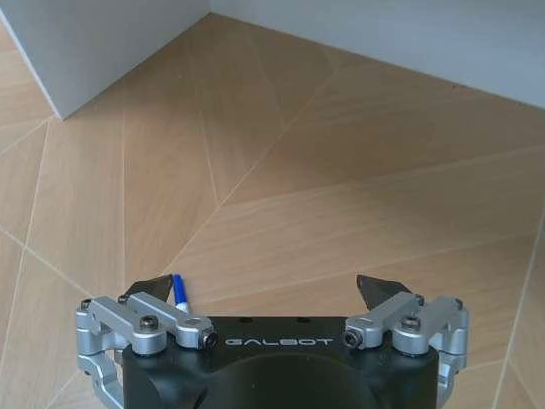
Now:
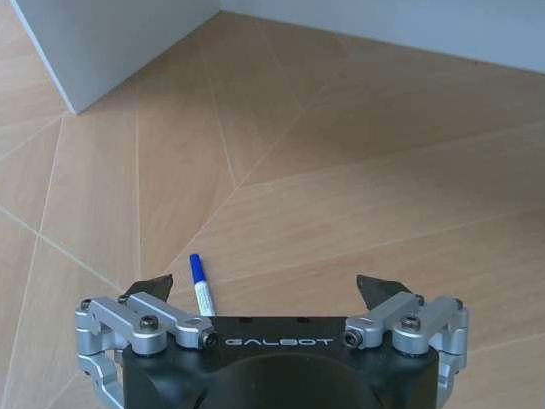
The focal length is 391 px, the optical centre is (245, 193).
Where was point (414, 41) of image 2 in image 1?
[398, 60]
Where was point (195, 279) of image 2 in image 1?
[177, 300]
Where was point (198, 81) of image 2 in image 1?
[185, 90]
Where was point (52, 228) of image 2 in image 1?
[38, 241]
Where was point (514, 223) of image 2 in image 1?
[476, 254]
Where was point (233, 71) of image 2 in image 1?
[220, 81]
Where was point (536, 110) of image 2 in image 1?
[506, 139]
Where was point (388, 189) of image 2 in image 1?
[363, 214]
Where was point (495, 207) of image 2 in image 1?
[460, 237]
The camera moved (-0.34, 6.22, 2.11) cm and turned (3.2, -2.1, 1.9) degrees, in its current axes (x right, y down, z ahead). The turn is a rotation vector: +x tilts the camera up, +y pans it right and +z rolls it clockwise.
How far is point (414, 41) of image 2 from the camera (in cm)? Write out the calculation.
In image 1: (398, 60)
Lens distortion: small
With the camera's turn undone = (398, 60) rotated by (-3.2, 2.1, -1.9) degrees = (408, 77)
Shift in y = 77 - 41 = 36 px
Pixels from centre = 77 - 193 = -116 px
Depth = (focal length · move down - pixels from centre · move ahead) / shift = (391 · 6.22 - (-116) · 2.11) / 36 = (2432.02 - (-244.76)) / 36 = 2676.78 / 36 = 74.4 cm
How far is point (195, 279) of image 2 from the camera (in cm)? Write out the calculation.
In image 1: (177, 300)
Lens distortion: small
With the camera's turn undone = (177, 300) rotated by (-3.2, 2.1, -1.9) degrees = (195, 325)
Shift in y = 325 - 279 = 46 px
Pixels from centre = 325 - 193 = 132 px
Depth = (focal length · move down - pixels from centre · move ahead) / shift = (391 · 6.22 - 132 · 2.11) / 46 = (2432.02 - 278.52) / 46 = 2153.5 / 46 = 46.8 cm
